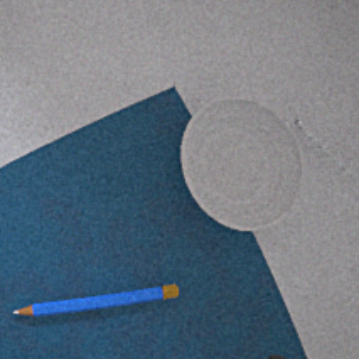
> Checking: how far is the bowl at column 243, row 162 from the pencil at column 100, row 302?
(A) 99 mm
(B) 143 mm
B
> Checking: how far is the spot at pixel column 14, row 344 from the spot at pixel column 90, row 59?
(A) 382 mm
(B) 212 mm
B
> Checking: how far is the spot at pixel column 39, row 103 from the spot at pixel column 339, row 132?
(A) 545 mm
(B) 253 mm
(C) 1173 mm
B
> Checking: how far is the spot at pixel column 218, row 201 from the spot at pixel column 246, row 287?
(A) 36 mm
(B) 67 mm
B
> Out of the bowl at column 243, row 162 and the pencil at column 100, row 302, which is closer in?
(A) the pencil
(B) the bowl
A
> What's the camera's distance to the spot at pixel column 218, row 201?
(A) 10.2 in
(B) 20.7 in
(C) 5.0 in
A
